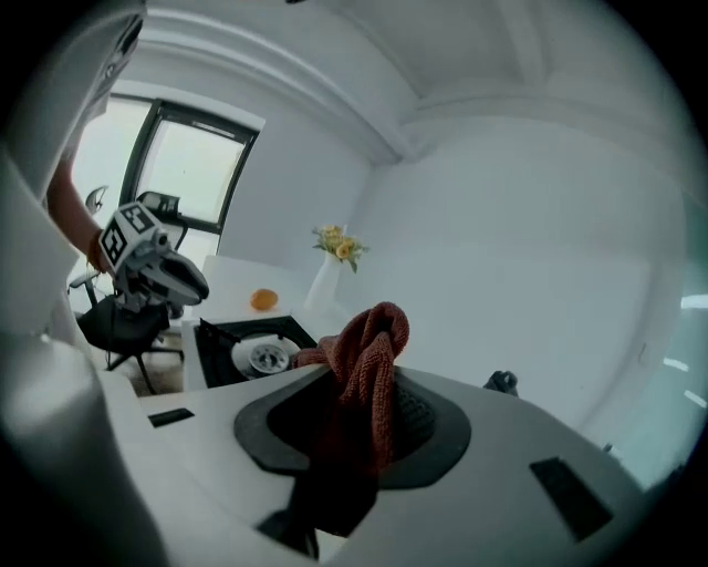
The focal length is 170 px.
Camera distance of the spot at (221, 339)?
Answer: about 0.23 m
Camera distance of the spot at (236, 306)?
Answer: about 0.46 m
Camera distance of the spot at (387, 203)?
Answer: about 1.34 m
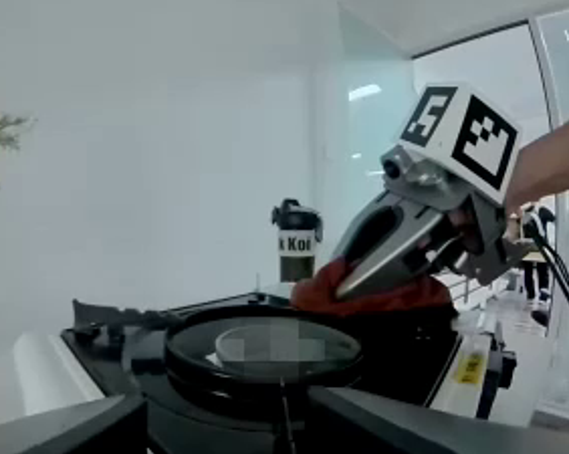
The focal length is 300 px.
Camera distance of the spot at (206, 208)?
Answer: about 1.17 m
Camera distance of the spot at (251, 176)?
Answer: about 1.30 m
Camera distance of the spot at (182, 392)?
Answer: about 0.13 m
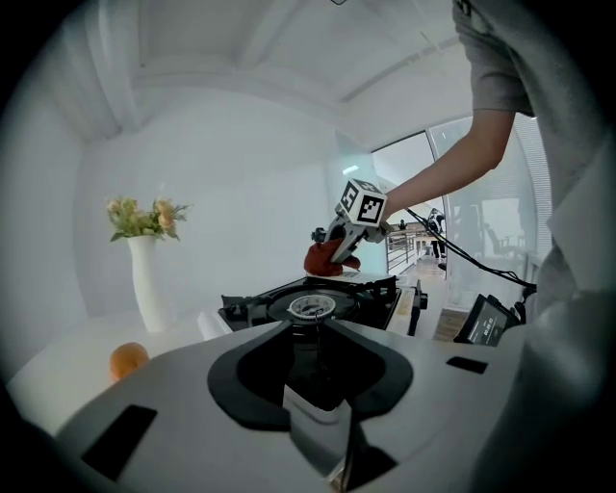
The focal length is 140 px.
Camera distance of the spot at (322, 190)?
Answer: about 1.45 m
Camera distance of the spot at (296, 119)?
Answer: about 1.27 m
Camera distance of the spot at (218, 137)?
Answer: about 0.85 m
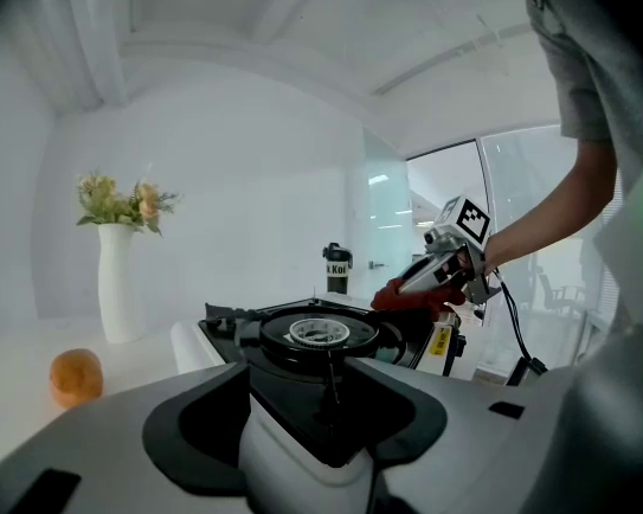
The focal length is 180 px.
Camera distance of the spot at (244, 250)?
Answer: about 1.03 m
Camera distance of the spot at (321, 212)?
Answer: about 1.37 m
Camera distance of the spot at (256, 141)?
Answer: about 1.06 m
